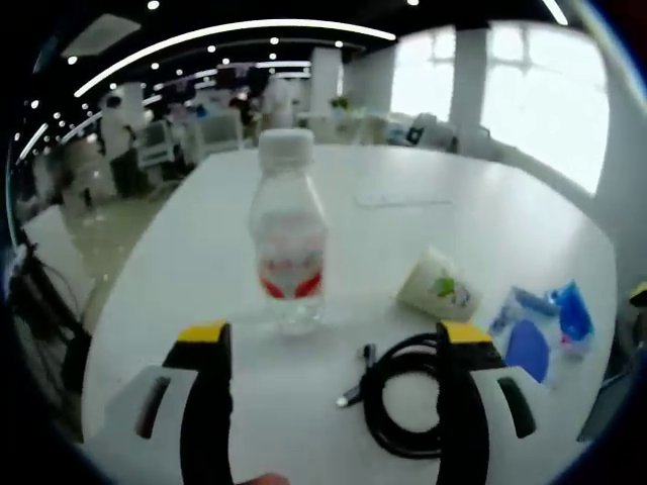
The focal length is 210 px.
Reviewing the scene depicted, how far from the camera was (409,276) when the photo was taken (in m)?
0.19

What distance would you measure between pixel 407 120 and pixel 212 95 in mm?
2826

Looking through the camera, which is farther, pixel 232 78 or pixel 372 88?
pixel 372 88

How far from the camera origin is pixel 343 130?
8.580 ft

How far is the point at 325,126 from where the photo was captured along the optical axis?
2.56 metres

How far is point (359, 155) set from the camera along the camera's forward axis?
78.1 cm

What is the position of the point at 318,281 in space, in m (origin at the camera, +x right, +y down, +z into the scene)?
(-0.009, 0.032, 0.155)

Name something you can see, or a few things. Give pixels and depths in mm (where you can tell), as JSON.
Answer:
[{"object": "clear water bottle", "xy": [289, 235]}, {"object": "paper cup", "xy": [437, 287], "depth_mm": 184}, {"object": "coiled black cable", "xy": [405, 396]}]

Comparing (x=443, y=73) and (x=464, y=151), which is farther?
(x=443, y=73)

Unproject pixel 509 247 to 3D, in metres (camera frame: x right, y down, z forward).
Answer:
(0.363, 0.020, 0.328)

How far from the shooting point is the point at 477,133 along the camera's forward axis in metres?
1.20

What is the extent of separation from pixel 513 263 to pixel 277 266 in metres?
0.40

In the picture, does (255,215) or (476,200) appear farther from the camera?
(476,200)

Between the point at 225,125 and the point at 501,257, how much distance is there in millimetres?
2228

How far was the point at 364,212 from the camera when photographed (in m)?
0.40

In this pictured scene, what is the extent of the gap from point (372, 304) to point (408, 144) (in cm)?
246.8

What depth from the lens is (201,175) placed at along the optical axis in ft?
1.86

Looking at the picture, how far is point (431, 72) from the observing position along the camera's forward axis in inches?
98.99
